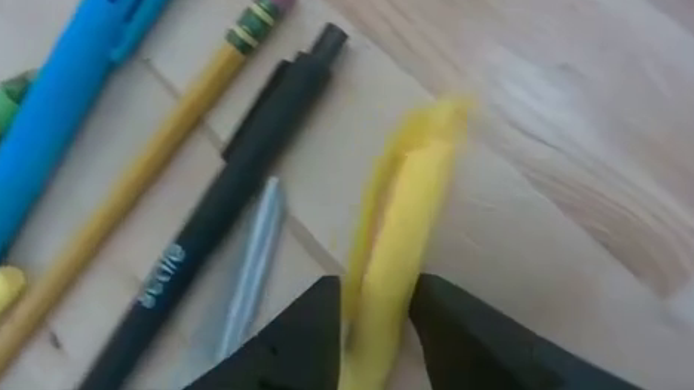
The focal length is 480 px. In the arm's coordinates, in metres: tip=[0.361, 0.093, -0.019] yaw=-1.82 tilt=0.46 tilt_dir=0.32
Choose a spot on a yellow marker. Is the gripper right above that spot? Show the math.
Yellow marker: pixel (392, 263)
Spot straight below the gripper: (382, 293)
Offset right in the picture ≈ 0.002 m
Offset up in the picture ≈ 0.008 m
Picture right, in the arm's axes = (cos(yaw), sin(yaw)) = (cos(-1.82), sin(-1.82)) = (-0.247, -0.969)
Picture up, in the arm's axes = (-sin(yaw), cos(yaw)) = (0.969, -0.247)
Move = offset right × picture right + offset up × picture up = 0.002 × (-0.247, -0.969) + 0.008 × (0.969, -0.247) = (0.007, -0.004) m
Target = tip + move = (0.361, 0.093) + (0.007, -0.004) = (0.368, 0.089) m
Distance to move = √(0.007² + (-0.004)²) = 0.008 m
Lined up (within 0.02 m)? 0.008 < 0.02, so yes
